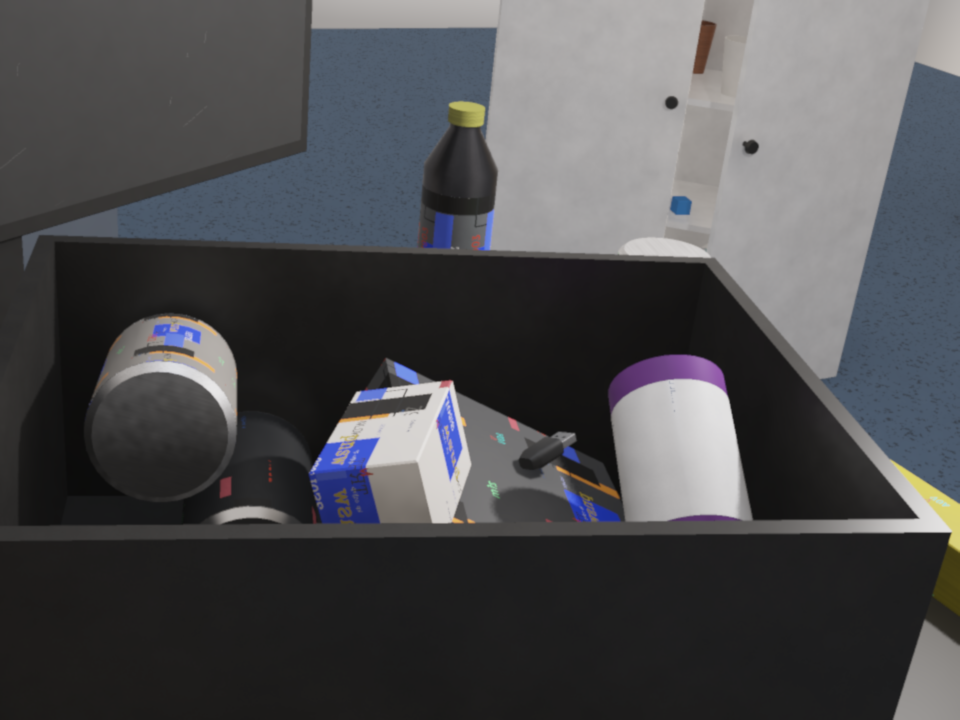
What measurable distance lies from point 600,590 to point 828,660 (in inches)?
4.47

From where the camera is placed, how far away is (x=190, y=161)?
93.1 cm

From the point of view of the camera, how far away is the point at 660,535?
1.619 ft

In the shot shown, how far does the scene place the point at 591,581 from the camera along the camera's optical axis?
498 mm

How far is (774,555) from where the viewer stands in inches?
19.97

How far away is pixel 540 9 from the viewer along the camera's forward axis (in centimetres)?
258.4

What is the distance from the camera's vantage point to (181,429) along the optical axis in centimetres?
62.6

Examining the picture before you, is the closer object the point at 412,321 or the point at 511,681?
the point at 511,681

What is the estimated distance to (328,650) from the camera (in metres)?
0.493

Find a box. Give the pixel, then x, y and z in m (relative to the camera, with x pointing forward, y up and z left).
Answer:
[394, 458], at (0.521, -0.041, 0.035)

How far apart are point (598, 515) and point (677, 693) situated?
161mm

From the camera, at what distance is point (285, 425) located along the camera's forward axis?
0.740 metres

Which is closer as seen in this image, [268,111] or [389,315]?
[389,315]

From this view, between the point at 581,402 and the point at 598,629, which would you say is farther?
the point at 581,402

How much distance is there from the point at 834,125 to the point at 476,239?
155.8 cm

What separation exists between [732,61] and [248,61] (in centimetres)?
184.2

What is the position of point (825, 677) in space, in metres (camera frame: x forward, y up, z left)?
(0.542, -0.137, -0.149)

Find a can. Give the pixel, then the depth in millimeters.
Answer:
[164, 409], 622 millimeters

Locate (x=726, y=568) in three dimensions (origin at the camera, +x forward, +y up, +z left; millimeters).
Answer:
(506, -84, -99)
